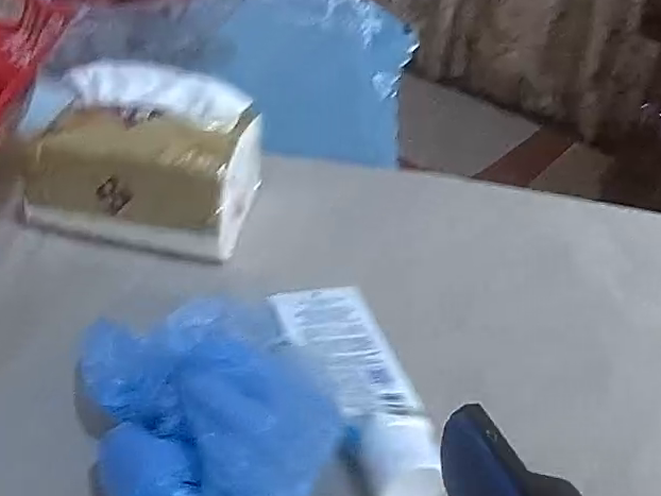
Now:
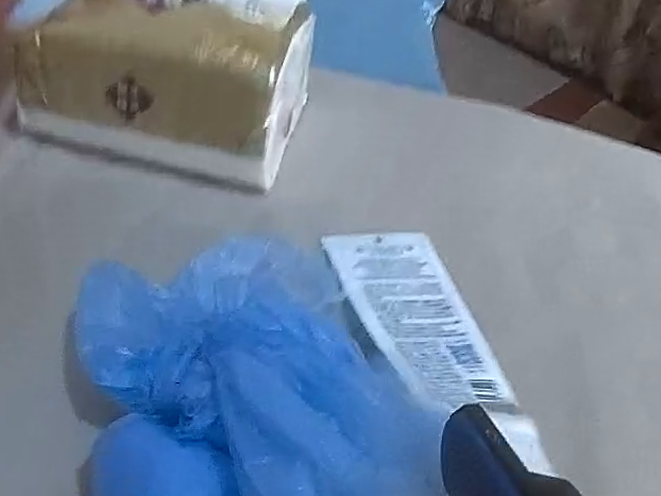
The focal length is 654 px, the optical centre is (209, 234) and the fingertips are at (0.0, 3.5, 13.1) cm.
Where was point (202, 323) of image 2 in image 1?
[172, 358]
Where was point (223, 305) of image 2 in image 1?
[188, 344]
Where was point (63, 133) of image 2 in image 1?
[62, 224]
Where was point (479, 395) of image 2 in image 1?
[390, 405]
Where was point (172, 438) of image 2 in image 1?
[152, 435]
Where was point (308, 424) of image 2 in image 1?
[251, 418]
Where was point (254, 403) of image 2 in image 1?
[209, 404]
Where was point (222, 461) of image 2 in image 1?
[189, 447]
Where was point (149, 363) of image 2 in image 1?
[135, 388]
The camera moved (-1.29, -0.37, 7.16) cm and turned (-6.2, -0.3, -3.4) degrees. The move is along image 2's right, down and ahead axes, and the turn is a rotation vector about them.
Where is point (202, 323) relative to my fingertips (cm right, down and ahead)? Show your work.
Same point in image 1: (172, 358)
Lens distortion: small
Without the rotation = (172, 358) rotated by (6.2, 0.3, 3.4) degrees = (171, 284)
Disparity in y = 284 - 323 = -39 px
Pixels from centre = 284 - 234 = 50 px
Depth = (focal length · move down - pixels from centre · move ahead) / disparity = (654 · (-0.37) - 50 · 7.16) / (-39) = (-241.98 - 358) / (-39) = -599.98 / (-39) = 15.4 cm
Right of the camera = (x - centre x) · depth / focal length = (202 - 209) · 15.4 / 654 = -0.2 cm
Down from the camera = (y - centre y) · depth / focal length = (323 - 234) · 15.4 / 654 = 2.1 cm
From the fingertips = (right, down, depth) - fingertips = (-0.2, 2.1, 15.4) - (0.0, 3.5, 13.1) = (-0.2, -1.4, 2.3) cm
Would the fingertips close on that exact spot? no
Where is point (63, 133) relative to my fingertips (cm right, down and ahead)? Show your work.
Same point in image 1: (62, 224)
Lens distortion: too large to triangulate
Depth ≈ 27.9 cm
Right of the camera ≈ -6.4 cm
Down from the camera ≈ -4.4 cm
From the fingertips = (right, down, depth) - fingertips = (-6.4, -4.4, 27.9) - (0.0, 3.5, 13.1) = (-6.4, -7.9, 14.8) cm
Would the fingertips close on that exact spot? no
